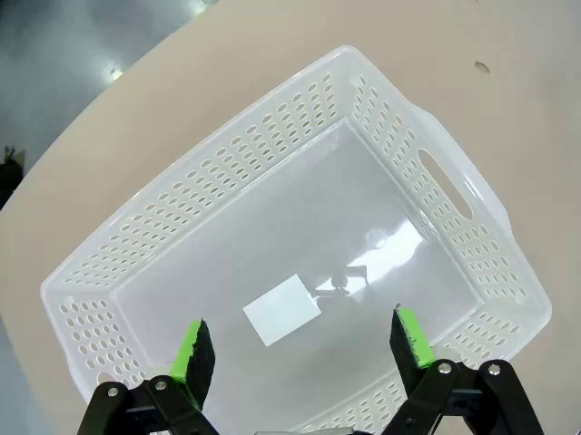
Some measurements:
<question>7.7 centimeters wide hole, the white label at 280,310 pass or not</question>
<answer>Yep.</answer>
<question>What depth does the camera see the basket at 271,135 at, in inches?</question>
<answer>8.7 inches.</answer>
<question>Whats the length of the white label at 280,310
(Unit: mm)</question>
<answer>51 millimeters.</answer>
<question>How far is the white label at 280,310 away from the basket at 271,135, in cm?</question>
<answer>12.9 centimeters.</answer>
